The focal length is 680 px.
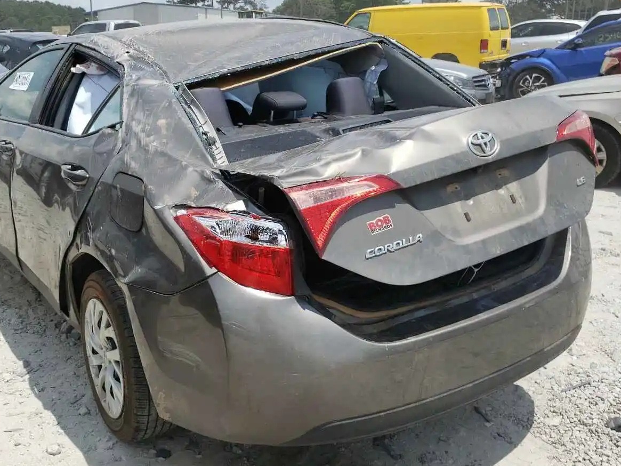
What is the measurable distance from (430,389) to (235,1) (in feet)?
219

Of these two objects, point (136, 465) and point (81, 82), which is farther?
point (81, 82)

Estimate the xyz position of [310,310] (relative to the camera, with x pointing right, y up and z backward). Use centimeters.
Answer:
(0, -23, -203)

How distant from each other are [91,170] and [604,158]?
17.7 ft

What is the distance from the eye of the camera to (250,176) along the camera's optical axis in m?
2.16

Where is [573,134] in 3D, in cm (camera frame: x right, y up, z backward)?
(97, 37, -258)

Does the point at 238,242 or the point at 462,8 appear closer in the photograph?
the point at 238,242

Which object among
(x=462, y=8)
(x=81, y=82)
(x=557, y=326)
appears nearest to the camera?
(x=557, y=326)

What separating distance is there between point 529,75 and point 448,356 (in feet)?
38.2

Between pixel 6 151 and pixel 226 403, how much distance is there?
85.5 inches

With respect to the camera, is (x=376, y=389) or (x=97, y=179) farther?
(x=97, y=179)

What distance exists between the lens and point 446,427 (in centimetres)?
289

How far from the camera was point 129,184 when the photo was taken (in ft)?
7.72

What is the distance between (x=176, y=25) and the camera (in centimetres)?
334

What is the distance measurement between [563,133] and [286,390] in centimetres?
140

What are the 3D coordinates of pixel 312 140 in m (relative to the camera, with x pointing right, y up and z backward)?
(0.01, 0.38, -2.76)

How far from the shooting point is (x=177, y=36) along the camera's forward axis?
10.2ft

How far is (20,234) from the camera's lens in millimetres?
3426

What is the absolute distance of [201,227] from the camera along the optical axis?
6.79 feet

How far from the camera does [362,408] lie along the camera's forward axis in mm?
2075

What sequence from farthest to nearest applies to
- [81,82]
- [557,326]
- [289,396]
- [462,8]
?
[462,8], [81,82], [557,326], [289,396]

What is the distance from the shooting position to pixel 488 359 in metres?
2.29

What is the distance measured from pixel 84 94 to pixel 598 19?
1411 centimetres
